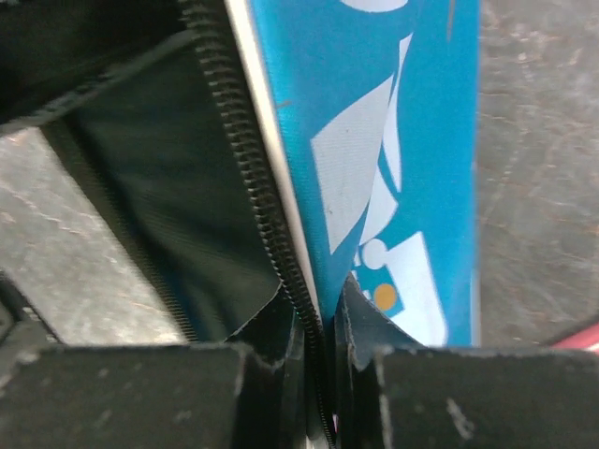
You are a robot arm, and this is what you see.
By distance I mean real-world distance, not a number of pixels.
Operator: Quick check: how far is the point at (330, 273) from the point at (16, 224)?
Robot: Roughly 406 mm in a straight line.
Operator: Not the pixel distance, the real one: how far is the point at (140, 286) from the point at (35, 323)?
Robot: I'd say 122 mm.
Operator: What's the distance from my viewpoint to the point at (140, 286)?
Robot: Looks like 365 mm.
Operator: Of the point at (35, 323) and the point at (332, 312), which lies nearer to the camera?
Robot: I'd say the point at (332, 312).
